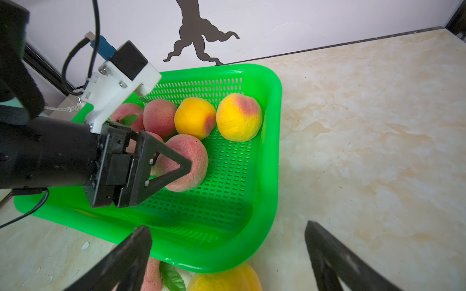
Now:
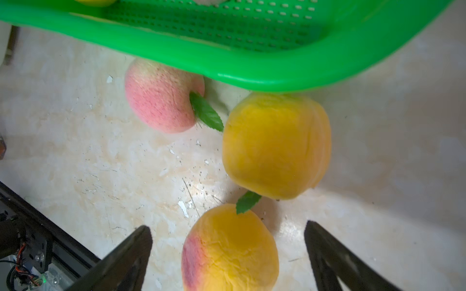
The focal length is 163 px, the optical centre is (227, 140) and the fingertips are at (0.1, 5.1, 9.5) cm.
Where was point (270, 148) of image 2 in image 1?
out of view
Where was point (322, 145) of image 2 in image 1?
out of view
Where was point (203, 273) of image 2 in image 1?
out of view
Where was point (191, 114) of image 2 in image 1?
[159, 282]
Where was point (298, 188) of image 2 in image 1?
out of view
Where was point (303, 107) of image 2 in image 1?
[233, 276]
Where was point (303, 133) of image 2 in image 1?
out of view
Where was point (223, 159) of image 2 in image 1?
out of view
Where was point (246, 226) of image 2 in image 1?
out of view
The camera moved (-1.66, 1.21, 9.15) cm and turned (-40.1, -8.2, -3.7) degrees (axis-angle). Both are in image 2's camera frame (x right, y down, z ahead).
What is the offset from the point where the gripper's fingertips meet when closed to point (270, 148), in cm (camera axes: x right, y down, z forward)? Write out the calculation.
In image 1: out of view, so can't triangulate
Estimated depth ~ 9.3 cm
Right of the camera = (x - centre x) * depth / focal length = (270 - 227) * 9.3 / 163 = 2.5 cm
Down from the camera = (y - centre y) * depth / focal length = (148 - 140) * 9.3 / 163 = 0.5 cm
Offset = (right, down, depth) - fingertips = (2.5, 0.5, 9.3) - (0.1, 5.1, 9.5) = (2.4, -4.6, -0.2) cm
Would closing now pinch that exact spot? no
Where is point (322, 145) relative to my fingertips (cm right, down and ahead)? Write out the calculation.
In image 1: out of view, so can't triangulate
Estimated depth ~ 10.0 cm
Right of the camera = (x - centre x) * depth / focal length = (322 - 227) * 10.0 / 163 = 5.8 cm
Down from the camera = (y - centre y) * depth / focal length = (145 - 140) * 10.0 / 163 = 0.3 cm
Offset = (right, down, depth) - fingertips = (5.8, 0.3, 10.0) - (0.1, 5.1, 9.5) = (5.7, -4.8, 0.5) cm
Would closing now pinch that exact spot? no
